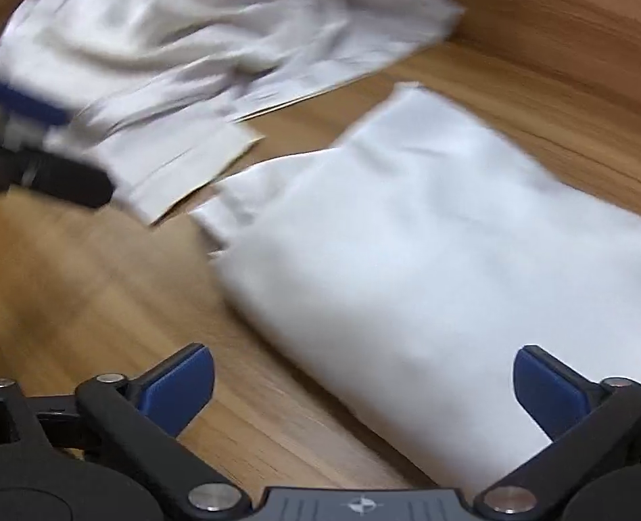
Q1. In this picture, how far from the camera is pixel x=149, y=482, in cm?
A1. approximately 6.5 cm

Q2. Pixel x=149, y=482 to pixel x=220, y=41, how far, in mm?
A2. approximately 427 mm

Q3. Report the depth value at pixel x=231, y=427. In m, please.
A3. approximately 0.253 m

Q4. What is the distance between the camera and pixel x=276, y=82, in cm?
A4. approximately 42.1 cm

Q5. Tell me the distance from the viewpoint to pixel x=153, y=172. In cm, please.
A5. approximately 36.4 cm

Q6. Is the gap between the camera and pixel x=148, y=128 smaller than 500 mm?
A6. yes

